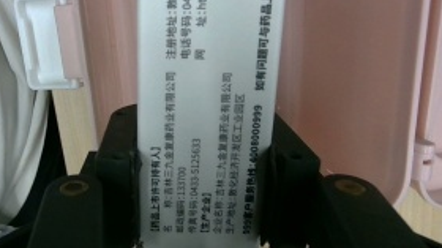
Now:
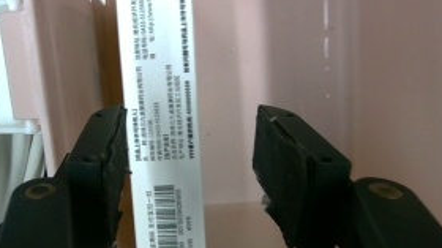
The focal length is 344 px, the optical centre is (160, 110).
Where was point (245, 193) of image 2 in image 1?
hidden
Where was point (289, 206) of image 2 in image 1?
on the gripper
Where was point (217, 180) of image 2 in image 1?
hidden
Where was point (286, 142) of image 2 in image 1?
on the gripper
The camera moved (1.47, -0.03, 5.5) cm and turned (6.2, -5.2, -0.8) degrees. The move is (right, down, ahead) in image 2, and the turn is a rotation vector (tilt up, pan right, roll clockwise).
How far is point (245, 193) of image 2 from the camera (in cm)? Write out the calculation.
Match in image 1: hidden, so can't triangulate
Depth by eye ~ 22.9 cm
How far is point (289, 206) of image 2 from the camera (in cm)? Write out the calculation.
Match in image 1: it moves with the camera, so can't triangulate
Depth by eye ~ 8.0 cm
